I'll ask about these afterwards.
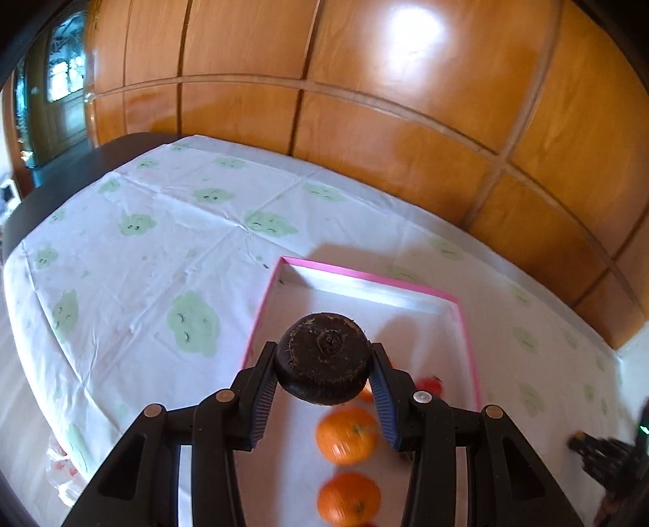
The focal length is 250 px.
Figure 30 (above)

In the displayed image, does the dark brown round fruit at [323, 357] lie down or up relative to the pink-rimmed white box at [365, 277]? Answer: down
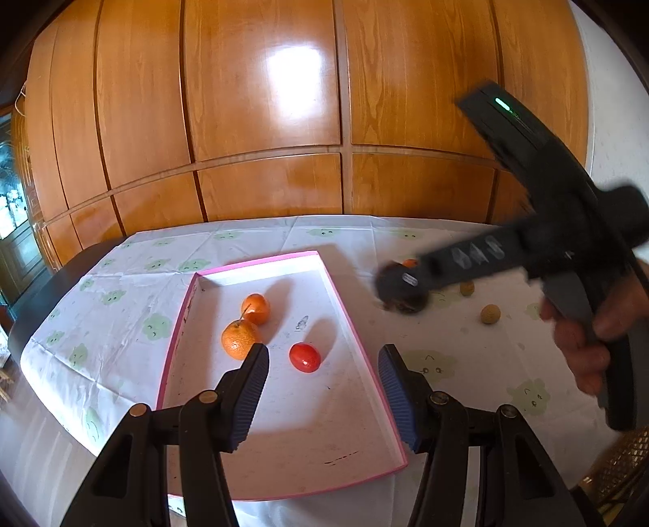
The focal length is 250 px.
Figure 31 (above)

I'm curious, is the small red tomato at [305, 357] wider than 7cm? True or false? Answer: false
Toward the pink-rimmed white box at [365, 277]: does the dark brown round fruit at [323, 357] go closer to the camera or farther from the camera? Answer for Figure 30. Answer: farther
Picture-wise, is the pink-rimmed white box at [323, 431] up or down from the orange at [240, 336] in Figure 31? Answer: down
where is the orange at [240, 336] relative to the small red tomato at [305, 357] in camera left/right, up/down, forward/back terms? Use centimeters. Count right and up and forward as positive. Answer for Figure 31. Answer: [-6.2, 1.7, 0.7]
